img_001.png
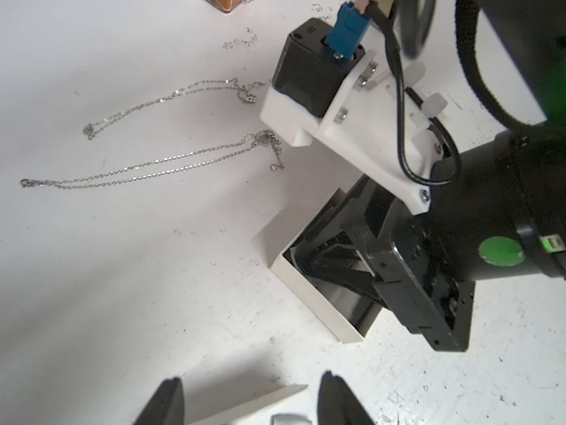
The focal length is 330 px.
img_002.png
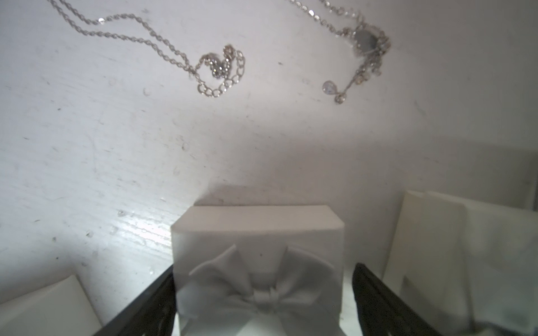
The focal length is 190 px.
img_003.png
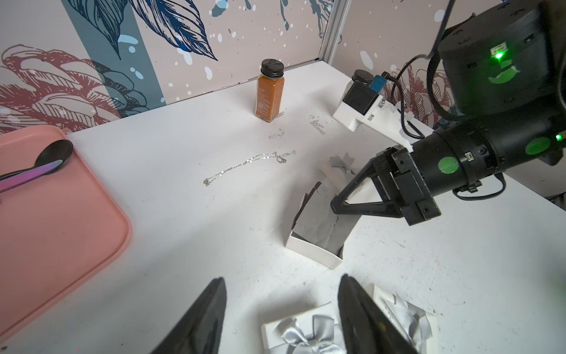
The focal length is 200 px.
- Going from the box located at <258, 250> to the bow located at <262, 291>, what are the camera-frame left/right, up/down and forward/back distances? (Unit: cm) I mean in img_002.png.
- 0.2 cm to the right, then 1.6 cm down, then 0.1 cm back
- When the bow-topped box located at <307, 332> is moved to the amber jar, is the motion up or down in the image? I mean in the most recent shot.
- Up
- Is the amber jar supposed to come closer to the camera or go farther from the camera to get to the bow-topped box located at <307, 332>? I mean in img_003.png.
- Closer
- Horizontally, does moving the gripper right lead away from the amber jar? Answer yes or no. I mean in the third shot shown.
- Yes
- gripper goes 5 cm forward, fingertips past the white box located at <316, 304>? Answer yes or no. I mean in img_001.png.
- No
